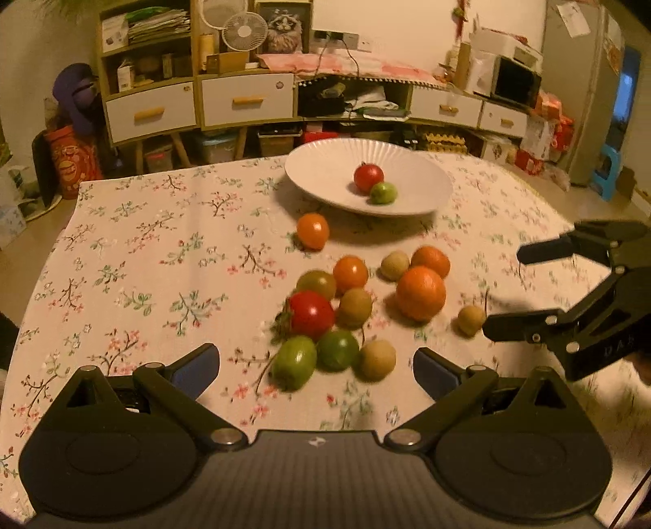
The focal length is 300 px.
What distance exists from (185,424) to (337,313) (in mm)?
184

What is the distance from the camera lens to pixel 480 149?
1.450 metres

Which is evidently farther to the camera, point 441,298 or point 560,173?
point 560,173

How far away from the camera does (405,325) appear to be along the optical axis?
23.7 cm

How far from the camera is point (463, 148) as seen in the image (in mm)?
1441

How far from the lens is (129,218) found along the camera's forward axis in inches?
12.74

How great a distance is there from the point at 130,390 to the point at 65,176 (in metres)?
1.427

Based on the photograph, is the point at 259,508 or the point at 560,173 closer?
the point at 259,508

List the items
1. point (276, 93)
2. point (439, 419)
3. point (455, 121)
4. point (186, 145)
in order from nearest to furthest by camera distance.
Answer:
point (439, 419), point (276, 93), point (186, 145), point (455, 121)

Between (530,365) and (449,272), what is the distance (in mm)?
122

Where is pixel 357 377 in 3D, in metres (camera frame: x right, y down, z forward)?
(0.028, 0.069, 0.202)

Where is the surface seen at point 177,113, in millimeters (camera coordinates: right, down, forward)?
(-535, -636, 955)

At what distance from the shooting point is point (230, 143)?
1.154m

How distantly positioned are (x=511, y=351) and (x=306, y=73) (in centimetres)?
118.5

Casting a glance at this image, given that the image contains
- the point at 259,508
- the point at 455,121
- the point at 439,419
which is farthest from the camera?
the point at 455,121

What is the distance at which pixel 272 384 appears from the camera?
19.5 centimetres

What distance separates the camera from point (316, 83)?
1033 millimetres

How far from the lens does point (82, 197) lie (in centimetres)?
34.2

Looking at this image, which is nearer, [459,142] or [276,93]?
[276,93]

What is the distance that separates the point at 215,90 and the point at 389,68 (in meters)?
0.762

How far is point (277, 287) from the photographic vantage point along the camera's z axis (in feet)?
0.851

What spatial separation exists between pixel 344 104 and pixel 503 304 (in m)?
1.162

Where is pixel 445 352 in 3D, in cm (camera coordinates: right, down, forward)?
(10.1, 5.8, 21.8)
